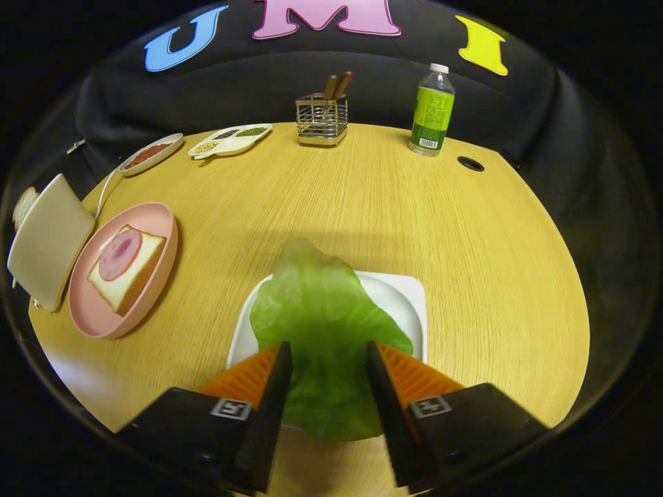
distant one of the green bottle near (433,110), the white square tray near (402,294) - The green bottle
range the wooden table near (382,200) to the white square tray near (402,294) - 5.6 inches
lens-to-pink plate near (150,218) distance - 9.3 inches
